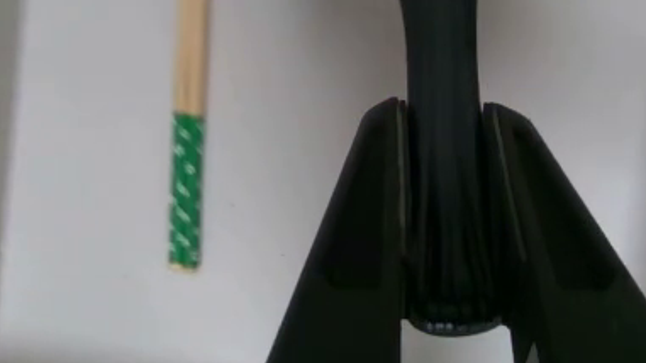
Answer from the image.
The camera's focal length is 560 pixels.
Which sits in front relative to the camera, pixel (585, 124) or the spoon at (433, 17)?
spoon at (433, 17)
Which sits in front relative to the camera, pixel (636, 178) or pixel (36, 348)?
pixel (636, 178)
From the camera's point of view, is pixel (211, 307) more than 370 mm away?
No
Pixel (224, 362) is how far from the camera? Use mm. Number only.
287
